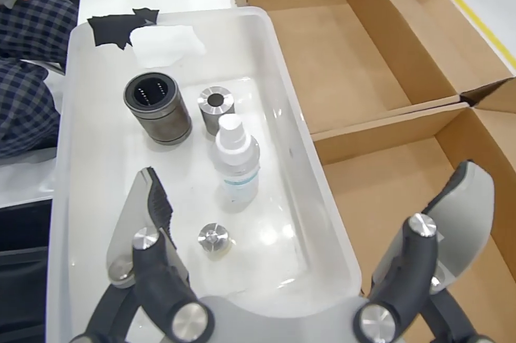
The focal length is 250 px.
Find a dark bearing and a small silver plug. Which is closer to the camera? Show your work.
Dark bearing: pixel (158, 107), depth ≈ 24.2 cm
Small silver plug: pixel (213, 237), depth ≈ 21.7 cm
Depths: 21.7 < 24.2
Answer: small silver plug
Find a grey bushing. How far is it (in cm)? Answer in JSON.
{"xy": [216, 107], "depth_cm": 27.0}
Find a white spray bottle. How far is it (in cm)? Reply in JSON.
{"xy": [235, 162], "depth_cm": 19.2}
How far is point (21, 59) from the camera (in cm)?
50.6
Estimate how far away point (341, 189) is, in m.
0.299
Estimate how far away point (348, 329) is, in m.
0.057
